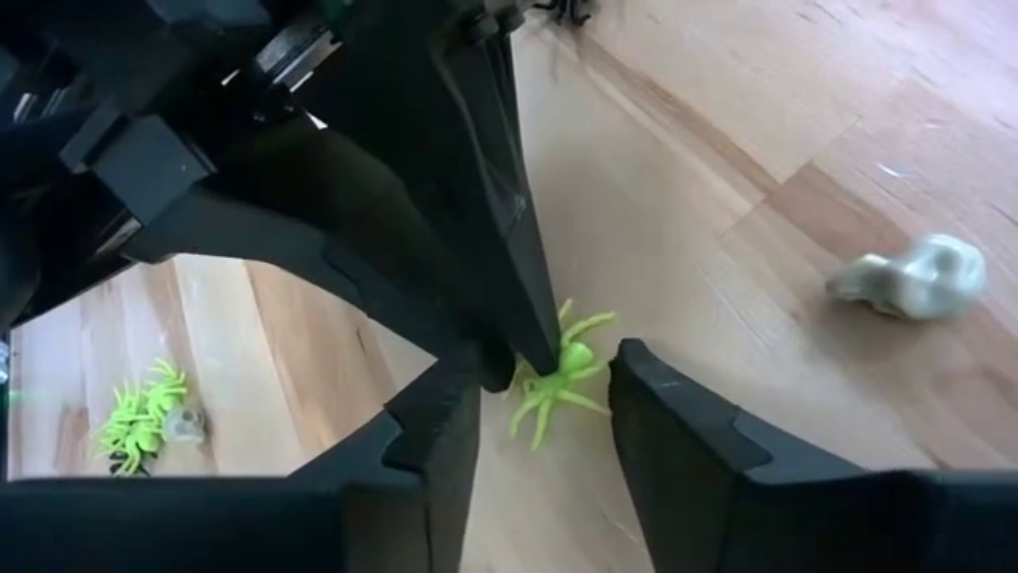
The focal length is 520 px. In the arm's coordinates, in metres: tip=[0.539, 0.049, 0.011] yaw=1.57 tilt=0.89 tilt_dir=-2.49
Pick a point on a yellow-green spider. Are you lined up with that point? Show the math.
Yellow-green spider: at (555, 384)
Spot straight below the gripper: (555, 369)
Gap right in the image ≈ -0.004 m
Gap up in the image ≈ -0.002 m
Image right, in the arm's axes = (cos(yaw), sin(yaw)) = (cos(1.57), sin(1.57)) = (0.001, 1.000)
Image up, in the arm's axes = (-sin(yaw), cos(yaw)) = (-1.000, 0.001)
Move = gap right · image right + gap up · image up = -0.004 · (0.001, 1.000) + (-0.002) · (-1.000, 0.001) = (0.002, -0.004) m
Target = tip + move = (0.539, 0.049) + (0.002, -0.004) = (0.541, 0.045) m
Distance to move = √(0.002² + (-0.004)²) = 0.004 m
Lined up (within 0.02 m)? 0.004 < 0.02, so yes
